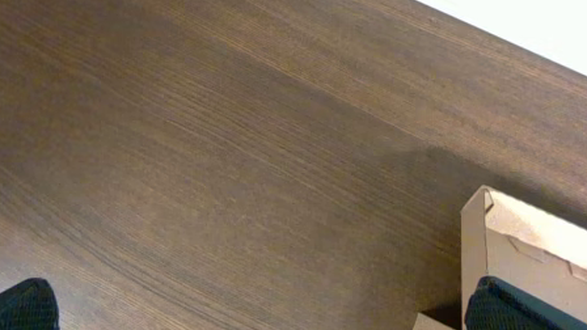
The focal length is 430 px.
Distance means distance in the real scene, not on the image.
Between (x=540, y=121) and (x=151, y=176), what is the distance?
42.7 cm

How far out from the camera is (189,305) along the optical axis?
1.404ft

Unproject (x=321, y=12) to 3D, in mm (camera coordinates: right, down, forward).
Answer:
(32, -176, 486)

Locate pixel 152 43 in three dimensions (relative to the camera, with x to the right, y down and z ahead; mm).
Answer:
(-161, -138, 470)

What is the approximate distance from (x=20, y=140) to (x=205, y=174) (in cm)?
20.7

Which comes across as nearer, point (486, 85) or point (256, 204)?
point (256, 204)

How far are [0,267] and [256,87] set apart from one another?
0.327 m

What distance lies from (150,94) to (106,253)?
175 millimetres

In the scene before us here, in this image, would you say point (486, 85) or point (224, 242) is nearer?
point (224, 242)

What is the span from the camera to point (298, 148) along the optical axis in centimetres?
45.9

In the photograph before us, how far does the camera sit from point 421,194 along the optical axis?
1.503ft

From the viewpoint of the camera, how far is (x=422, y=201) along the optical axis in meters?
0.457

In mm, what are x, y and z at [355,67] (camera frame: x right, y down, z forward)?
(69, -109, 477)

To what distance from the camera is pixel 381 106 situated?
471 mm

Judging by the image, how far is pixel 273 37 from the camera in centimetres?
47.8

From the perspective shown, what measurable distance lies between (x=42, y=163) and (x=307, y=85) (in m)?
0.299

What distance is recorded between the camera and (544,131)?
47.6 centimetres

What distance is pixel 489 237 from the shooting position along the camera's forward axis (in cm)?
41.4

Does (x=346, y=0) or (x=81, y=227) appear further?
(x=346, y=0)

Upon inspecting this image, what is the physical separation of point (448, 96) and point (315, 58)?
0.154m

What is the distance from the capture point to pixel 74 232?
1.422ft
